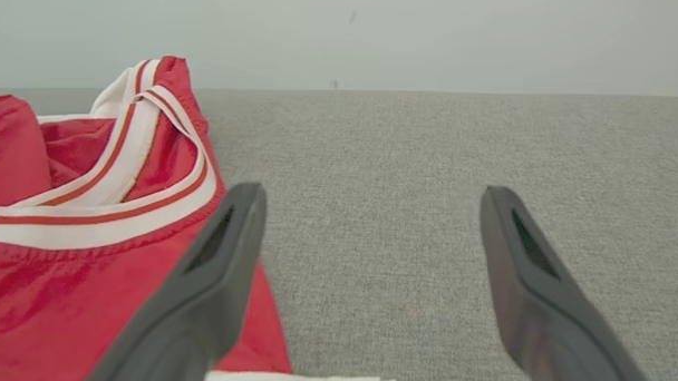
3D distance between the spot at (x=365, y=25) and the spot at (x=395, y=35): 0.040 metres.
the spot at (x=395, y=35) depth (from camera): 0.670 metres.
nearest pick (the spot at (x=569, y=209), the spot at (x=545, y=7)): The spot at (x=569, y=209).
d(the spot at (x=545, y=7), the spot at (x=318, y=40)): 0.283 metres.
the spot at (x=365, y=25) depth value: 0.668 metres.
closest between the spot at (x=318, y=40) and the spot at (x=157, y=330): The spot at (x=157, y=330).
